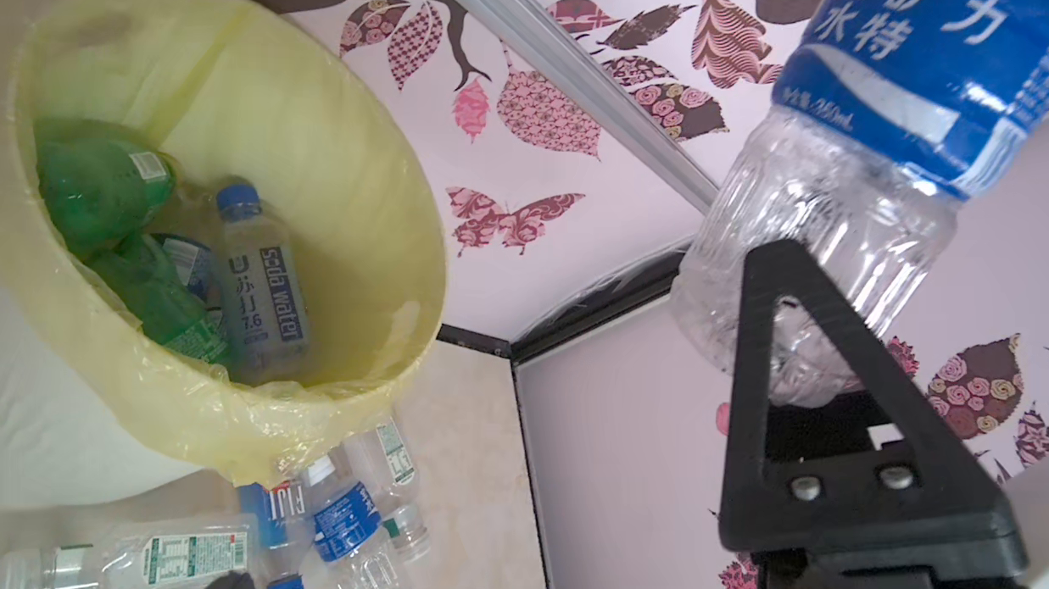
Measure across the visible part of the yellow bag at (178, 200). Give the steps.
Real span ≈ 25.7 cm
Opposite edges: (36, 333), (335, 56)
Span in pixels = √((335 − 36)² + (333 − 56)²) = 408 px
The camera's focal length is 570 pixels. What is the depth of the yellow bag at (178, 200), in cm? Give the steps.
Distance from the camera = focal length × real span / span in pixels = 570 × 25.7 / 408 = 35.9 cm
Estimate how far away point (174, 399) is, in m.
0.253
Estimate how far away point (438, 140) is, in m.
0.582
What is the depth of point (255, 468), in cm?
27.6
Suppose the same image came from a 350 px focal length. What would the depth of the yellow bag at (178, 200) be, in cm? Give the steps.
Distance from the camera = focal length × real span / span in pixels = 350 × 25.7 / 408 = 22.0 cm
